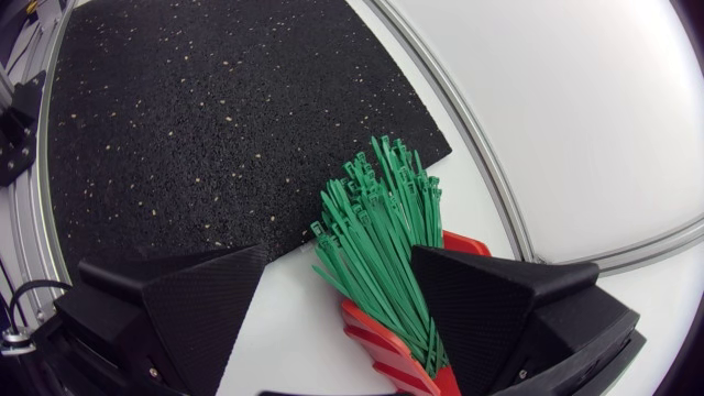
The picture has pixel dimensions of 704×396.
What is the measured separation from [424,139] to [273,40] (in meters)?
0.290

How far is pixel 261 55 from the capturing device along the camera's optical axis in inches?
12.14

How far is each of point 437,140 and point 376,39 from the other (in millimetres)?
234

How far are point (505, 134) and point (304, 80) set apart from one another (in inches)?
16.23

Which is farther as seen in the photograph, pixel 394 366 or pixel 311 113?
pixel 311 113

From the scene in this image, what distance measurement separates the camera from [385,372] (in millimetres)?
236

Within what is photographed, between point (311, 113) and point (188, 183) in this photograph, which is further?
point (311, 113)

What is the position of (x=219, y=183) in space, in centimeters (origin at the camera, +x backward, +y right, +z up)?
(-24.2, -12.9, 0.3)

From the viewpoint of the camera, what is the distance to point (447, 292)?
0.077 meters

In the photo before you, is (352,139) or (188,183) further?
(352,139)

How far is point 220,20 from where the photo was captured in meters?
0.296

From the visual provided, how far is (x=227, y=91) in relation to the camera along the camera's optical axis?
273 millimetres

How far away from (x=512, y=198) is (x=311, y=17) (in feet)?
1.782

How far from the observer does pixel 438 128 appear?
424 mm

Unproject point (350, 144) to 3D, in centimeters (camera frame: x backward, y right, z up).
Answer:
(-32.8, 1.1, 5.4)

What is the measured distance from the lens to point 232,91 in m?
0.276

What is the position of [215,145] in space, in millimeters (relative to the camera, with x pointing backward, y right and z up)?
(-250, -140, 44)

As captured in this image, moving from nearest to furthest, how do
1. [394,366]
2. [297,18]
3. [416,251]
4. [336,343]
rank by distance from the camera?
[416,251] → [394,366] → [336,343] → [297,18]

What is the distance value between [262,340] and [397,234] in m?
0.182

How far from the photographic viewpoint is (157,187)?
0.209 m

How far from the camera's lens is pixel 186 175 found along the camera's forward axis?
227 millimetres

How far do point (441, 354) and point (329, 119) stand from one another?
0.356 metres

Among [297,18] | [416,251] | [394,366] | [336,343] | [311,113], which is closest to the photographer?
[416,251]
